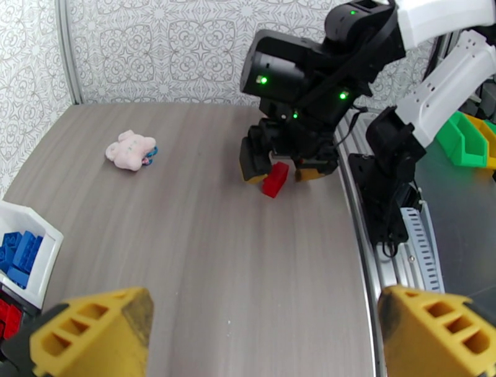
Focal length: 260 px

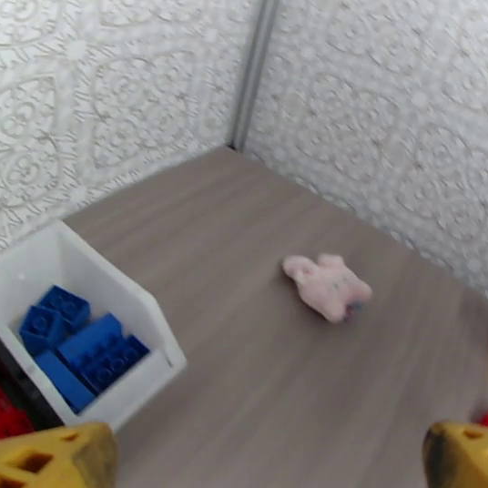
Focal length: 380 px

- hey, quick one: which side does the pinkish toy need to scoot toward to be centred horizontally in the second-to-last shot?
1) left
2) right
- 2) right
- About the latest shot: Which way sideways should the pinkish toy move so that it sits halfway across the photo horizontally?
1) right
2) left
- 2) left
